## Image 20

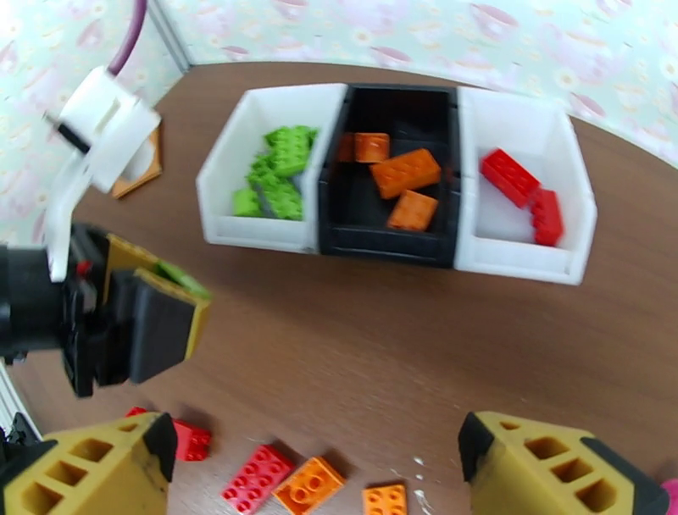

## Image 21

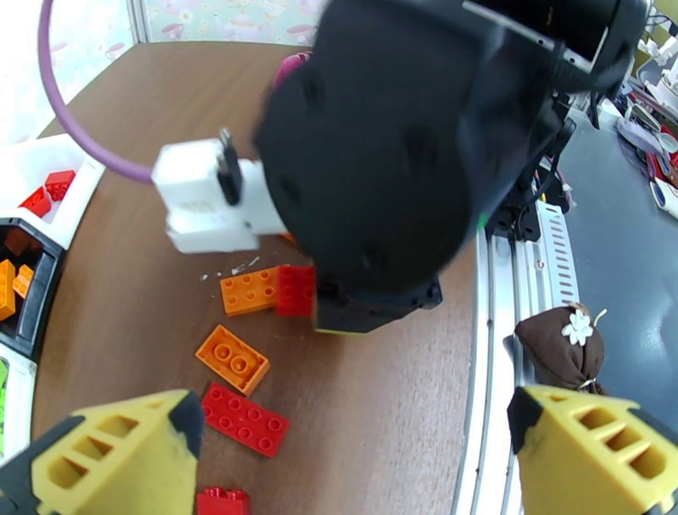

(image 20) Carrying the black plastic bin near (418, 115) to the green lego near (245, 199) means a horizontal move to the left in the frame.
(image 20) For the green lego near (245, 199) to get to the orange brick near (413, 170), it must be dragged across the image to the right.
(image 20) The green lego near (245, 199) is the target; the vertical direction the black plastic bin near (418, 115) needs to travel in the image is down.
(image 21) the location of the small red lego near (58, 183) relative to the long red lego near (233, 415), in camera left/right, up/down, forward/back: 26.0 centimetres to the left, 19.6 centimetres up and 7.8 centimetres forward
